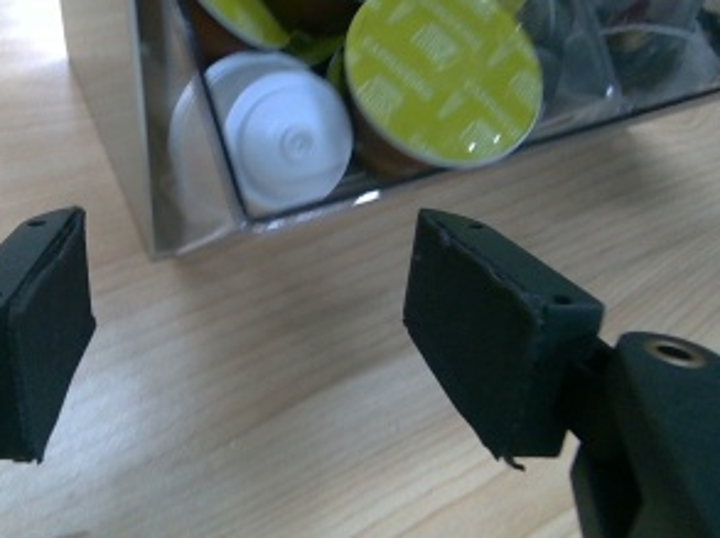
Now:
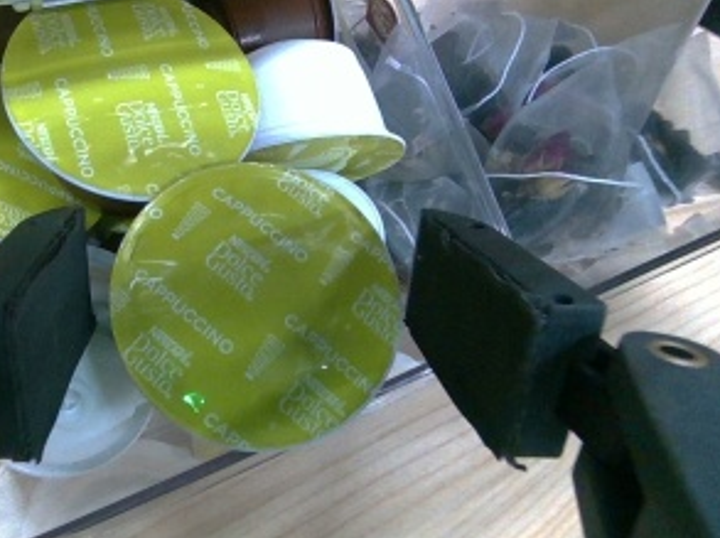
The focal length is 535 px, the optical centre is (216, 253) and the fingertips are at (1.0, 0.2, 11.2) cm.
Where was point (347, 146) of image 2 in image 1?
out of view
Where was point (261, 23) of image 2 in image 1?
out of view
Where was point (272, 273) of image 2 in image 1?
[456, 53]
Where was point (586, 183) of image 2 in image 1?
[661, 35]
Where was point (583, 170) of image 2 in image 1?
[659, 27]
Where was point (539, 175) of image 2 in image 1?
[625, 29]
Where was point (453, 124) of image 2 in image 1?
out of view
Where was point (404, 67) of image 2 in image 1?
out of view
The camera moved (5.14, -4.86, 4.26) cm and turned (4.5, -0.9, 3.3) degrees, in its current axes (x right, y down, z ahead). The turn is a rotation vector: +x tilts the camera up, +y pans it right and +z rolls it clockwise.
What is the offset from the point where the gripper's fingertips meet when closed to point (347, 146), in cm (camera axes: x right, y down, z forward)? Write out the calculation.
Match in image 1: out of view, so can't triangulate
Depth ~ 12.4 cm
Right of the camera = (x - centre x) * depth / focal length = (347 - 216) * 12.4 / 535 = 3.0 cm
Down from the camera = (y - centre y) * depth / focal length = (146 - 253) * 12.4 / 535 = -2.5 cm
Offset = (right, down, depth) - fingertips = (3.0, -2.5, 12.4) - (1.0, 0.2, 11.2) = (2.0, -2.7, 1.2) cm
Between the fingers? no
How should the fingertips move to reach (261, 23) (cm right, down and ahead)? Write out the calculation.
Match in image 1: out of view, so can't triangulate
Depth ~ 14.0 cm
Right of the camera = (x - centre x) * depth / focal length = (261 - 216) * 14.0 / 535 = 1.2 cm
Down from the camera = (y - centre y) * depth / focal length = (23 - 253) * 14.0 / 535 = -6.0 cm
Offset = (right, down, depth) - fingertips = (1.2, -6.0, 14.0) - (1.0, 0.2, 11.2) = (0.2, -6.2, 2.8) cm
Between the fingers? no
